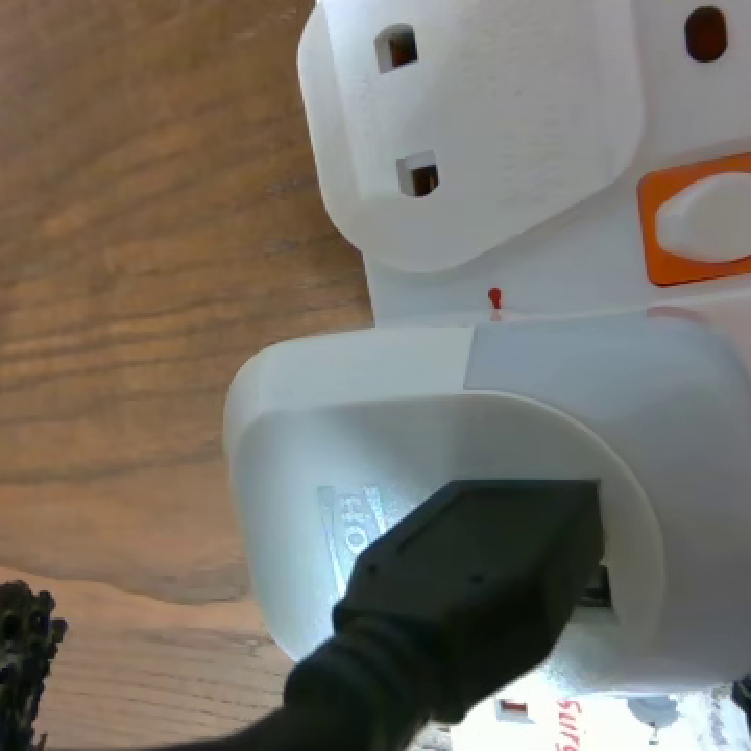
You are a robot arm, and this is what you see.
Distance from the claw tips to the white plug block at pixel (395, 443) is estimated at 3.2 cm.
